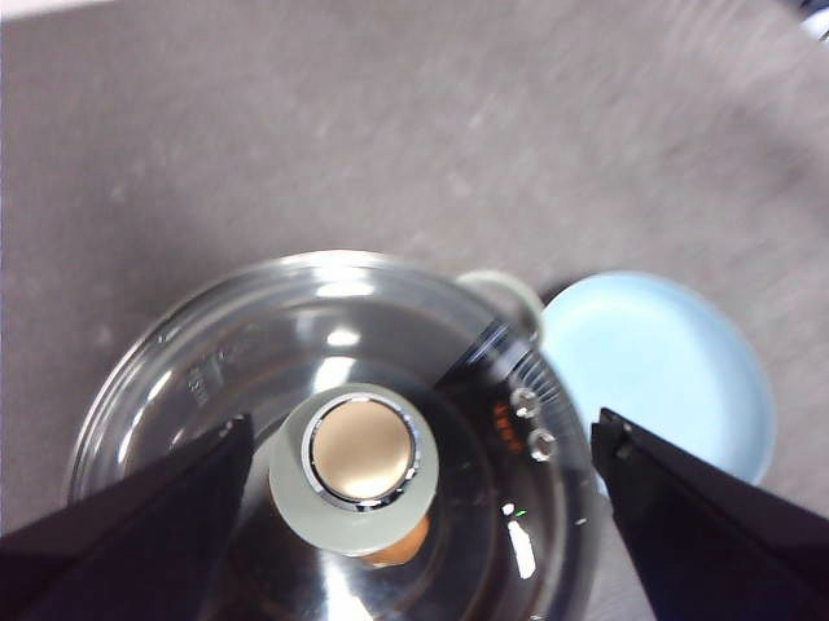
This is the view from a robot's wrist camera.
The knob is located 10.3 centimetres from the end effector's fingertips.
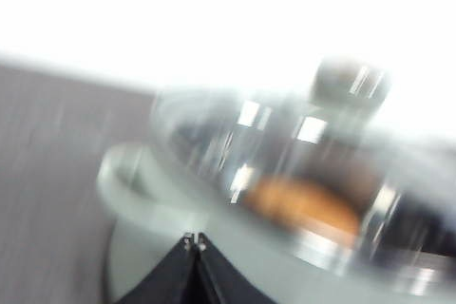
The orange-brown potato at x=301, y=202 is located 22.4 centimetres from the end effector's fingertips.
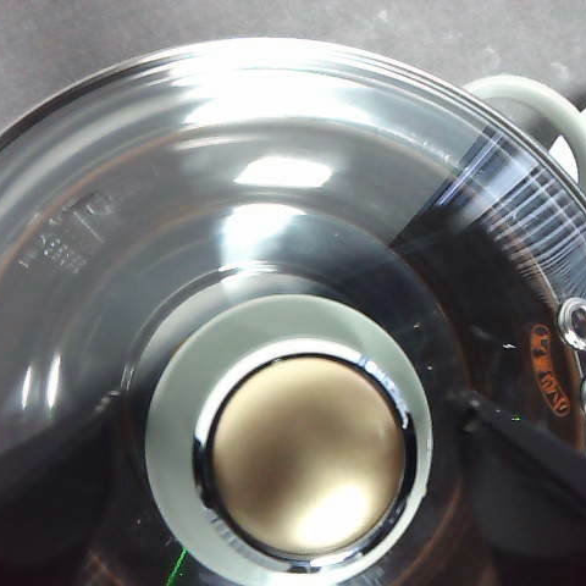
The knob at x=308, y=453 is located 2.1 centimetres from the end effector's fingertips.
